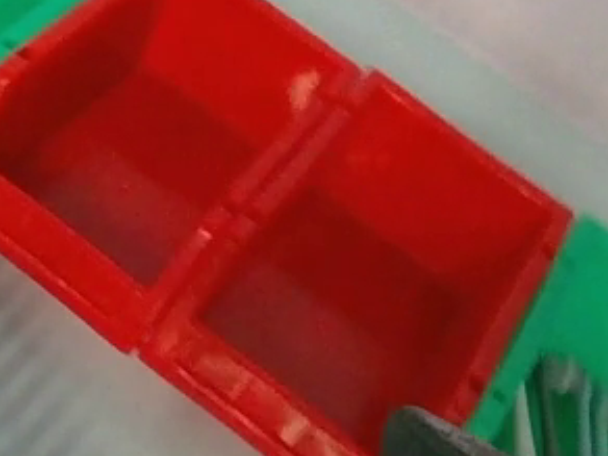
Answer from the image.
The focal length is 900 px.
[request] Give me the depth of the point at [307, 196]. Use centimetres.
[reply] About 49.7 centimetres.
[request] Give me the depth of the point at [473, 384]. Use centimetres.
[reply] About 37.3 centimetres.
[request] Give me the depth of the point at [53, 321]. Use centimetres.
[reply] About 40.1 centimetres.
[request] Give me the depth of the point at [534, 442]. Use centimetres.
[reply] About 44.3 centimetres.
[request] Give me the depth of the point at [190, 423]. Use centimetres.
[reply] About 40.1 centimetres.
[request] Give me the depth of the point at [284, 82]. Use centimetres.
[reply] About 47.7 centimetres.
